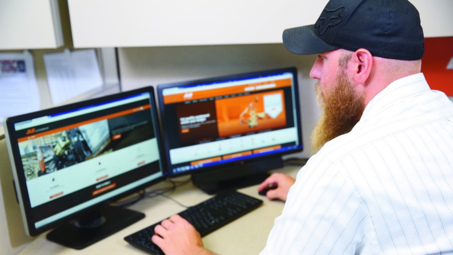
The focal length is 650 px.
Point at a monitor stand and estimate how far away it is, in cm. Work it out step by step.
Position in the image: (94, 226)
Opposite edges: (47, 238), (143, 213)
Size in the image = sqrt((143 - 47)^2 + (238 - 213)^2) = 99 px
Physical size: about 31.2 cm
Depth = focal length * physical size / size in the image = 650 * 31.2 / 99 = 204.8 cm
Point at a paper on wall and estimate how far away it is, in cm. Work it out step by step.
Position in the image: (71, 73)
Opposite edges: (48, 82), (97, 64)
Size in the image = sqrt((97 - 48)^2 + (82 - 64)^2) = 52 px
Physical size: about 20.0 cm
Depth = focal length * physical size / size in the image = 650 * 20.0 / 52 = 250.0 cm
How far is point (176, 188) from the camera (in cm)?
230.3
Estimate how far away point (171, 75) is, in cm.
243.2
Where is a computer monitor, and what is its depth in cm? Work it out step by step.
Position in the image: (83, 164)
Opposite edges: (22, 217), (154, 103)
Size in the image = sqrt((154 - 22)^2 + (217 - 103)^2) = 174 px
Physical size: about 53.4 cm
Depth = focal length * physical size / size in the image = 650 * 53.4 / 174 = 199.5 cm
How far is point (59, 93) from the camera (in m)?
2.455
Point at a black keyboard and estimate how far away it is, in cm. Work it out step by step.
Position in the image: (203, 218)
Opposite edges: (129, 242), (259, 199)
Size in the image = sqrt((259 - 129)^2 + (242 - 199)^2) = 137 px
Physical size: about 43.3 cm
Depth = focal length * physical size / size in the image = 650 * 43.3 / 137 = 205.4 cm
